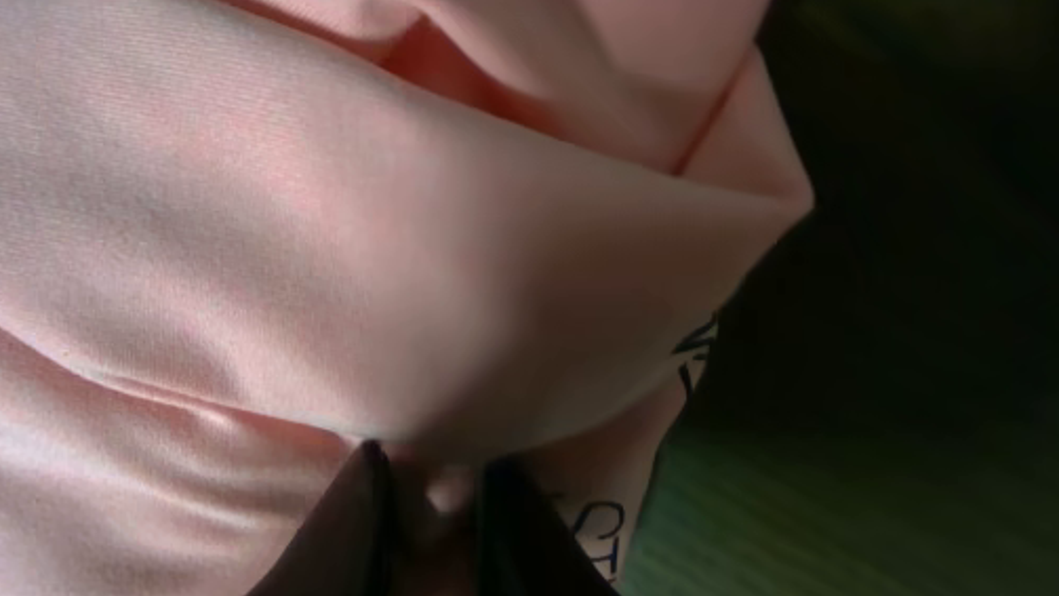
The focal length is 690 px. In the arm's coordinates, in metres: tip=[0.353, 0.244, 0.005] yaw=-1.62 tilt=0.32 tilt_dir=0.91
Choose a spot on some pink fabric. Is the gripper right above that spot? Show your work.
Pink fabric: at (251, 188)
Spot straight below the gripper: (432, 498)
Offset right in the picture ≈ -0.025 m
Offset up in the picture ≈ 0.043 m
Picture right, in the arm's axes = (cos(yaw), sin(yaw)) = (cos(-1.62), sin(-1.62)) = (-0.049, -0.999)
Picture up, in the arm's axes = (-sin(yaw), cos(yaw)) = (0.999, -0.049)
Move = offset right * picture right + offset up * picture up = -0.025 * (-0.049, -0.999) + 0.043 * (0.999, -0.049) = (0.044, 0.023) m
Target = tip + move = (0.353, 0.244) + (0.044, 0.023) = (0.397, 0.267) m
Distance to move = sqrt(0.044^2 + 0.023^2) = 0.050 m
Lined up (within 0.02 m)? 0.050 >= 0.02, so no
